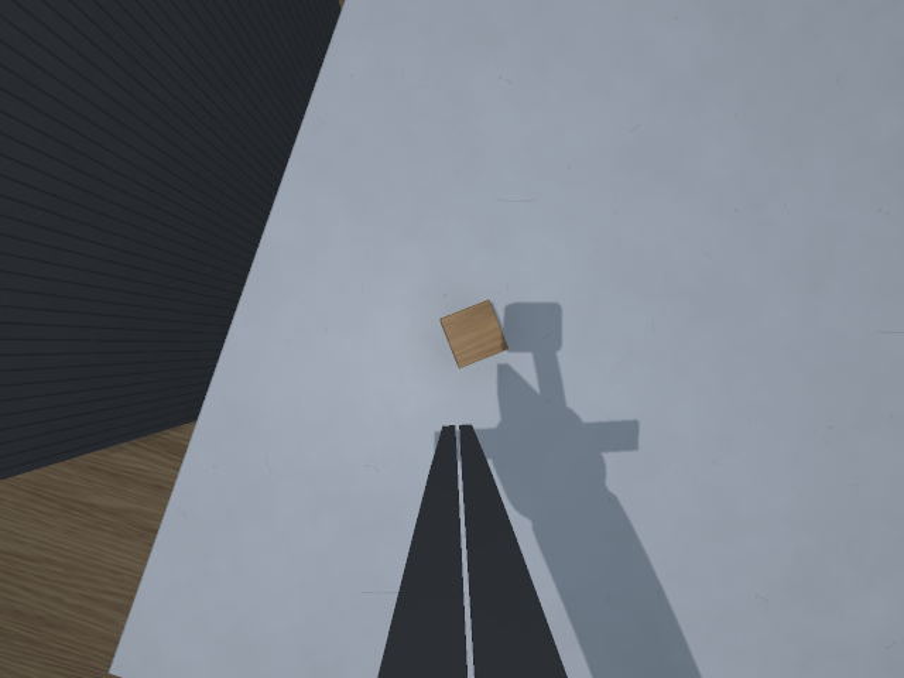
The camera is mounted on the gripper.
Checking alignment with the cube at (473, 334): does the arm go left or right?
right
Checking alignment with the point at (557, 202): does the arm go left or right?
right
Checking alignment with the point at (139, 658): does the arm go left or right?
left
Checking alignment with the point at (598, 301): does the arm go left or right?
right
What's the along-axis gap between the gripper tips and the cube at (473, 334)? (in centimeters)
roughly 19.2 cm
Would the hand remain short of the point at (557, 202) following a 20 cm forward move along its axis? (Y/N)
Y
